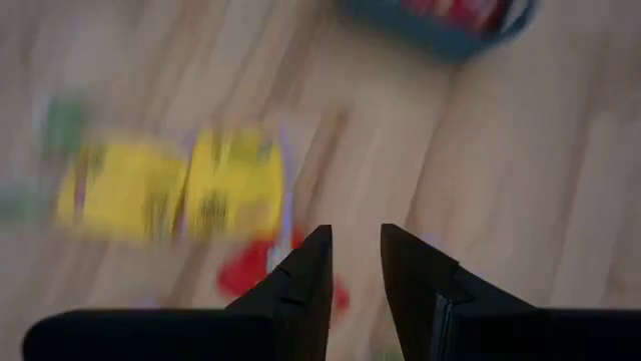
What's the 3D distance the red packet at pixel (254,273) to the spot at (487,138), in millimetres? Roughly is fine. Roughly 221 mm.
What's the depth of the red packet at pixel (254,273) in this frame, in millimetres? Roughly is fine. 238 mm.
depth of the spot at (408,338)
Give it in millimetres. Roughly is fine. It's 81 mm away.
